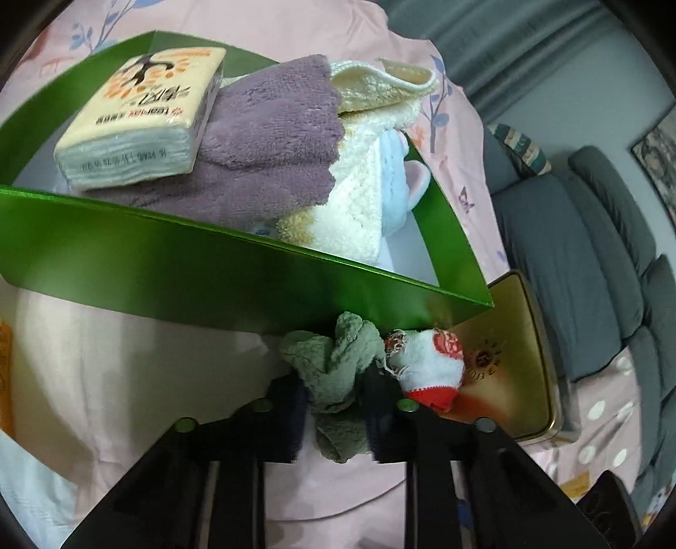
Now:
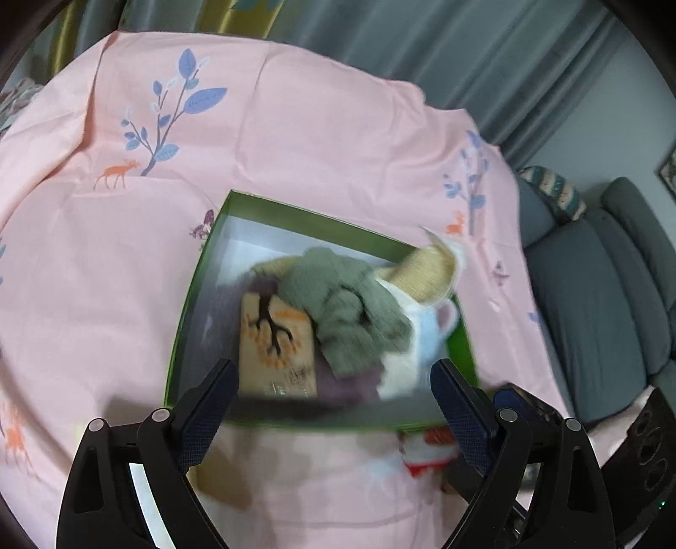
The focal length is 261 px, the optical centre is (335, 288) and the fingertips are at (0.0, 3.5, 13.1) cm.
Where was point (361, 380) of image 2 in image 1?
[286, 177]
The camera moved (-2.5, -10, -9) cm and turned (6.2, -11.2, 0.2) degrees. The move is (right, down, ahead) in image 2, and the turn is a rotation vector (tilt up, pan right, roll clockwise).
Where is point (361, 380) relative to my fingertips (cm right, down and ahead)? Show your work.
Same point in image 1: (286, 177)
Lens distortion: small
Corrected for the turn = (286, 177) rotated by (-6.2, 11.2, -0.2) degrees = (338, 211)
Disparity in y = 211 - 380 = -169 px
Pixels from centre = 211 - 288 = -77 px
Depth = (focal length × move down - pixels from centre × move ahead) / disparity = (261 × (-10) - (-77) × (-9)) / (-169) = (-2610 - 693) / (-169) = -3303 / (-169) = 19.5 cm
Right of the camera ≈ 2.0 cm
Down from the camera ≈ 7.2 cm
Offset = (right, down, depth) - fingertips = (2.0, 7.2, 19.5) - (0.0, 3.5, 13.1) = (2.0, 3.7, 6.4) cm
Between the fingers? no
